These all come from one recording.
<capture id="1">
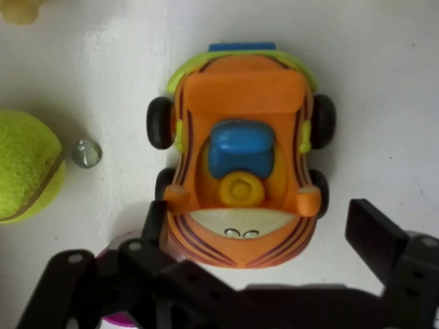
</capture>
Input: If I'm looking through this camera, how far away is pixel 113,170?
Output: 8.4 in.
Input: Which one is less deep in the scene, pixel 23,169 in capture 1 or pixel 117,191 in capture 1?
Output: Pixel 23,169 in capture 1.
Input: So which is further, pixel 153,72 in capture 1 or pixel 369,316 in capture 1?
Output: Pixel 153,72 in capture 1.
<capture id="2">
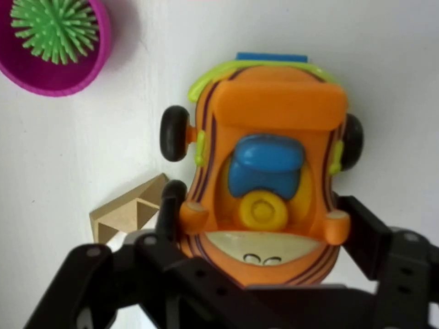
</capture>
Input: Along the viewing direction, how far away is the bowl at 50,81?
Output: 6.3 in.
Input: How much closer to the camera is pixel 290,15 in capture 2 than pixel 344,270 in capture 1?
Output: 2.4 in.
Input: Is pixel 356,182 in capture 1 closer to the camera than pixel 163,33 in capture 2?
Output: No.
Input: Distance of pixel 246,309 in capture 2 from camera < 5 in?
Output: Yes.
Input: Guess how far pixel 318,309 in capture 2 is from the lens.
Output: 3.5 in.
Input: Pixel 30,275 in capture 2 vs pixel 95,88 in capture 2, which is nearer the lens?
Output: Pixel 95,88 in capture 2.
